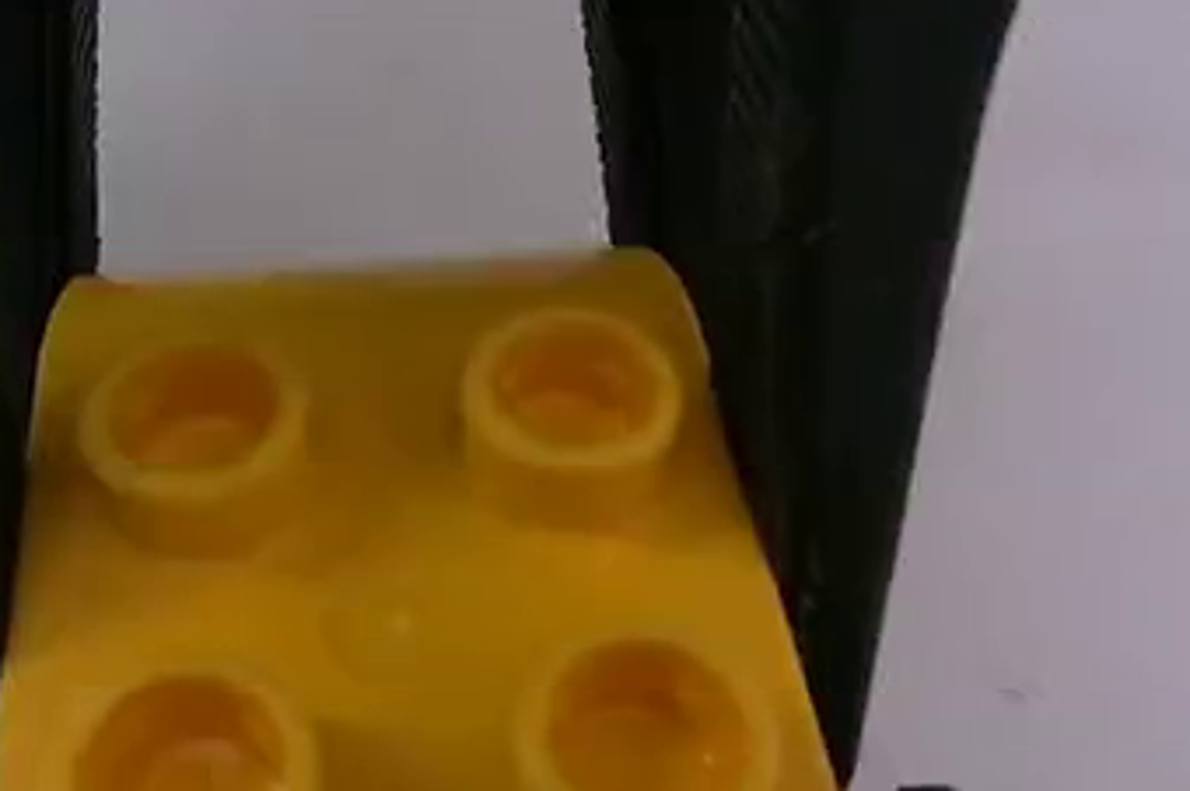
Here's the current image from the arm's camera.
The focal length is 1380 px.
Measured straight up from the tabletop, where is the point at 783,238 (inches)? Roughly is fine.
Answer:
Its height is 3 in.
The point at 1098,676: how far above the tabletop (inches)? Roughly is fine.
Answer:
Its height is 0 in.
